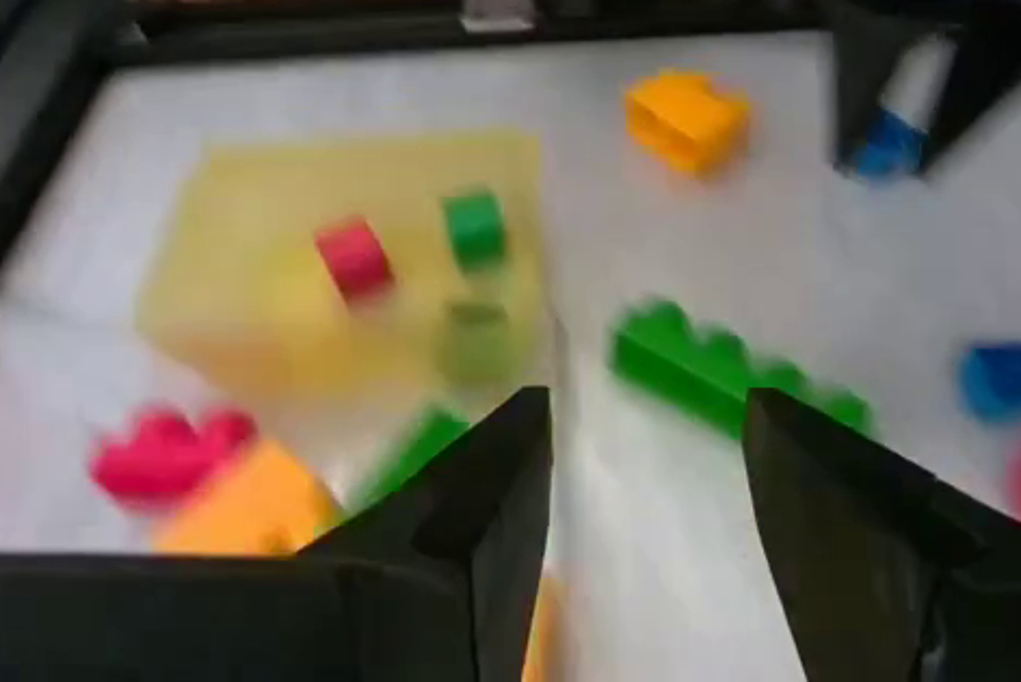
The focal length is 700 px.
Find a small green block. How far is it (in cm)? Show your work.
Position in the image: (476, 230)
Endpoints: (467, 193), (485, 264)
Span in the image = √((485 − 467)² + (264 − 193)²) = 73 px
Real span ≈ 4.1 cm
Depth = focal length × real span ÷ span in the image = 700 × 4.1 ÷ 73 = 39.3 cm
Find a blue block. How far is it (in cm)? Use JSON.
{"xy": [1004, 379], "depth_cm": 32.3}
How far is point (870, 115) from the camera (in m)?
0.265
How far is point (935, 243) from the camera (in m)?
0.398
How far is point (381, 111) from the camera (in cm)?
48.6
